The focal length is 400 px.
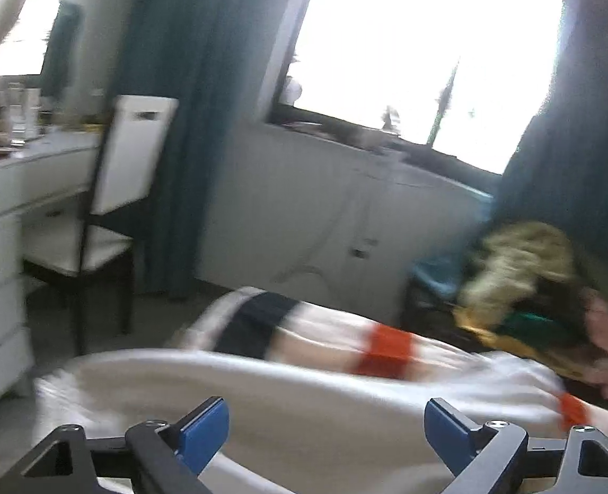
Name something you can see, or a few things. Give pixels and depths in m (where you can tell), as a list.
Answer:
- window (430, 36)
- striped bed cover (340, 333): 0.597 m
- white garment (303, 407): 0.370 m
- chair (131, 157): 1.120 m

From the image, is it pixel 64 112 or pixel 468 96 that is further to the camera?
pixel 468 96

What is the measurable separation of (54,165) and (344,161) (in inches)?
44.48

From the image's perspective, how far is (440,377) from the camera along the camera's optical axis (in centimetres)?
56.8

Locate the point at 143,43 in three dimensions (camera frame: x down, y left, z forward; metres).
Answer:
(-0.964, 0.738, 1.551)

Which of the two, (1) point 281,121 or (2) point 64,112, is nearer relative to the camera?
(2) point 64,112

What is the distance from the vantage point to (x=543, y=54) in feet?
4.690

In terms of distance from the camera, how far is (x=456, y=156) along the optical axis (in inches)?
66.05

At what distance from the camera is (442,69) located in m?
1.615

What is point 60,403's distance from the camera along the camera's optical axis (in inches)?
13.33

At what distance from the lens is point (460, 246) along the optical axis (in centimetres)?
164.2

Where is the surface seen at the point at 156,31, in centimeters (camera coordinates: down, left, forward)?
(-101.2, 67.7, 152.9)

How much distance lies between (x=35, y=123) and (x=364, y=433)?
1.417 meters

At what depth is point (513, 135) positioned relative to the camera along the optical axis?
5.207 ft

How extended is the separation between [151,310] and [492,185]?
163.6 centimetres

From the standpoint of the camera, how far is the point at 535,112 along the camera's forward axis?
4.456 ft

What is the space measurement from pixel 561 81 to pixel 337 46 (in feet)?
3.270
